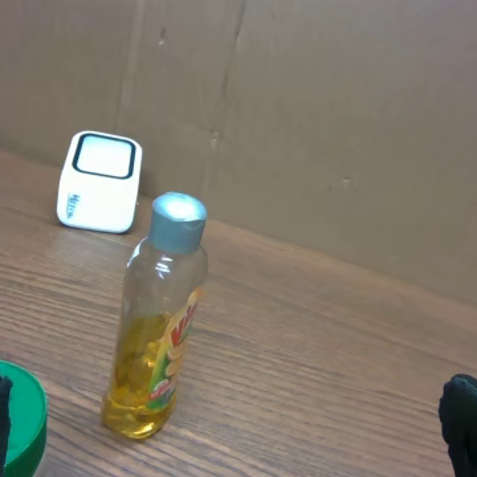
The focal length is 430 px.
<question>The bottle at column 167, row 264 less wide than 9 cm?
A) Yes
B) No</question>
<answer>A</answer>
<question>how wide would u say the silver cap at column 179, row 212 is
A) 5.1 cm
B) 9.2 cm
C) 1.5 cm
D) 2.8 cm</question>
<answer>D</answer>
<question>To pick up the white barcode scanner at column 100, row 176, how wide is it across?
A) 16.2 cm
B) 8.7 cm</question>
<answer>B</answer>
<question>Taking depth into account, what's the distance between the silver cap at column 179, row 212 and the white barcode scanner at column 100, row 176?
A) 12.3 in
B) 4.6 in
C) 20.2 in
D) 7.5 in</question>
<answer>A</answer>
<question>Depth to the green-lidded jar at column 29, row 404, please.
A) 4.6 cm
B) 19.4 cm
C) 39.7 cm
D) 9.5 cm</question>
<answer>B</answer>
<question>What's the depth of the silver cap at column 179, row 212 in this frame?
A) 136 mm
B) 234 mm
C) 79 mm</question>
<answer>B</answer>
